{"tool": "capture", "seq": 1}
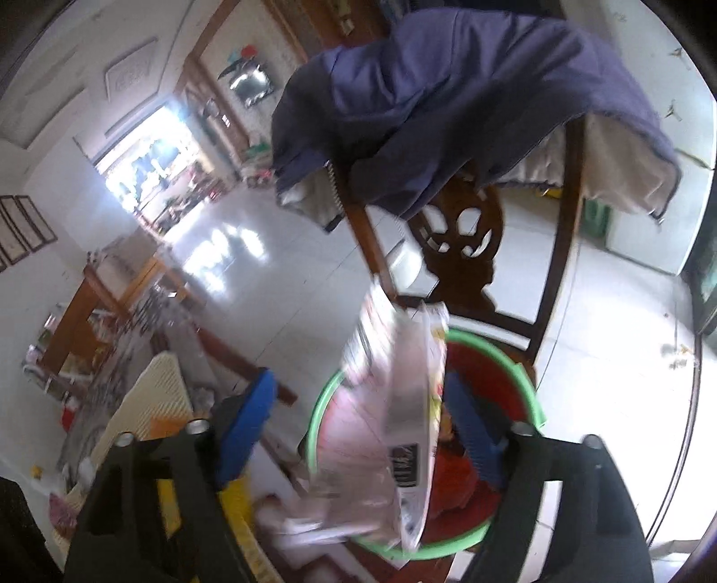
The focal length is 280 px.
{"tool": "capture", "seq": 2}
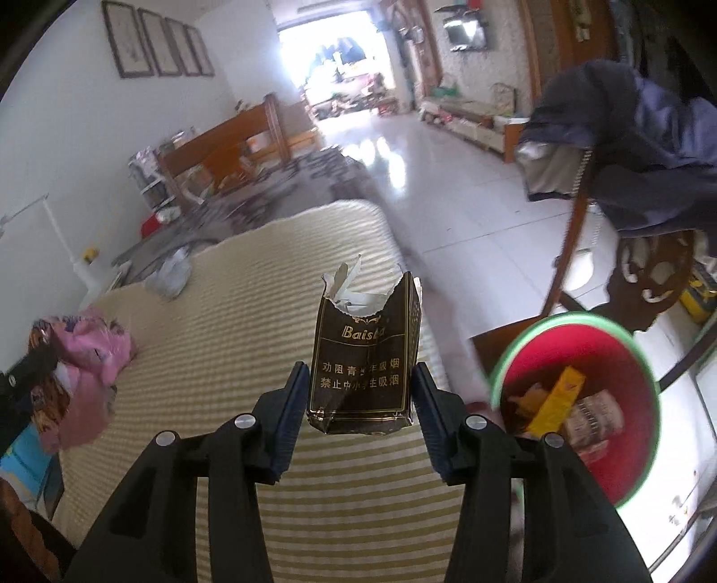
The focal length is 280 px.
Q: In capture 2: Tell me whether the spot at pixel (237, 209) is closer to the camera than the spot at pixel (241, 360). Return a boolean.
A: False
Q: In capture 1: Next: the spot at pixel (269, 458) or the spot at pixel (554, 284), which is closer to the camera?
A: spot at pixel (269, 458)
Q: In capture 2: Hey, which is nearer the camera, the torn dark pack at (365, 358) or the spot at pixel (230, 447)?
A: spot at pixel (230, 447)
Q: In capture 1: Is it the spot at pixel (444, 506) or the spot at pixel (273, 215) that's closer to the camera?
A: spot at pixel (444, 506)
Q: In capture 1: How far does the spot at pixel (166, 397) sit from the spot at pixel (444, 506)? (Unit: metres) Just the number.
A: 0.390
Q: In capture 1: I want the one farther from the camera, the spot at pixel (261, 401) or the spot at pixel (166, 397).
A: spot at pixel (166, 397)
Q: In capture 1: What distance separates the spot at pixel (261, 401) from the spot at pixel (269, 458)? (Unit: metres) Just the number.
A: 0.185
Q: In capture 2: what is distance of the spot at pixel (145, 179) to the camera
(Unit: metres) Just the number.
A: 0.865
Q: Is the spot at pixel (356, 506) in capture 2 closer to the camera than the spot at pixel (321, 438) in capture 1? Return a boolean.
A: True
